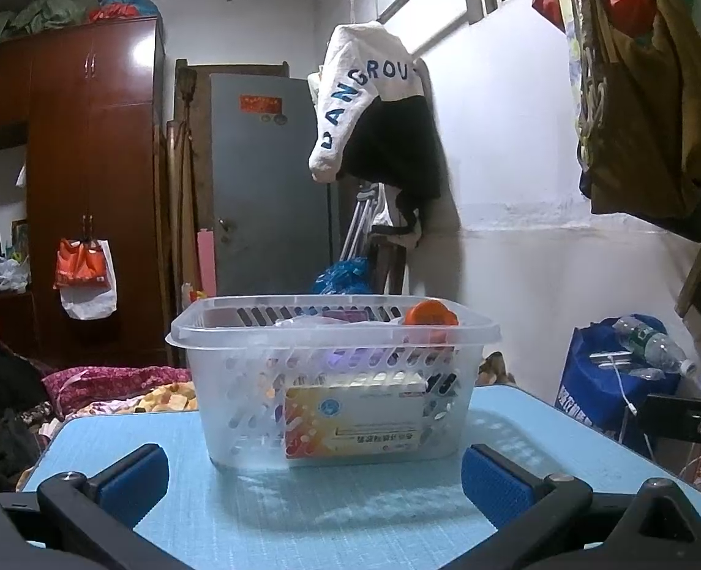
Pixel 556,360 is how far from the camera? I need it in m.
That's 1.056 meters.
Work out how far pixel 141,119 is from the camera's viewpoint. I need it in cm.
It's 224.1 centimeters away.
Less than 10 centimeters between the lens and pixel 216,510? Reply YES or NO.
NO.
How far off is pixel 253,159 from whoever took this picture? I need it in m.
Looks like 2.762 meters.
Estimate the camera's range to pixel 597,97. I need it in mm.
The camera is 570 millimeters from pixel 597,97.
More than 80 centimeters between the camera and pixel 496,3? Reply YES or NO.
YES.
